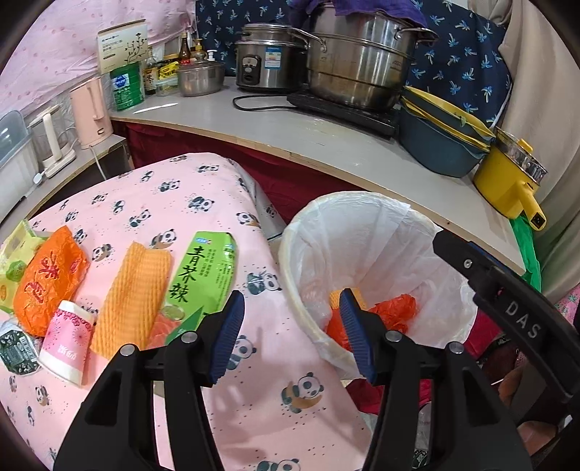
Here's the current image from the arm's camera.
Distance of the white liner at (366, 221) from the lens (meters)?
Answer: Approximately 0.336 m.
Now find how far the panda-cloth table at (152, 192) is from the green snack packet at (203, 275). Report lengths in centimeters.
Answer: Approximately 19.9 cm.
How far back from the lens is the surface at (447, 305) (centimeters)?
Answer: Approximately 23.4 cm.
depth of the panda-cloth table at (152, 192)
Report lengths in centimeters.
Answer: Approximately 29.9 cm.
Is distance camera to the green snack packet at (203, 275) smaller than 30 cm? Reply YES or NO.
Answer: YES.
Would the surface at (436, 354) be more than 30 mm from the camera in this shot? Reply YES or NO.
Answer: YES.
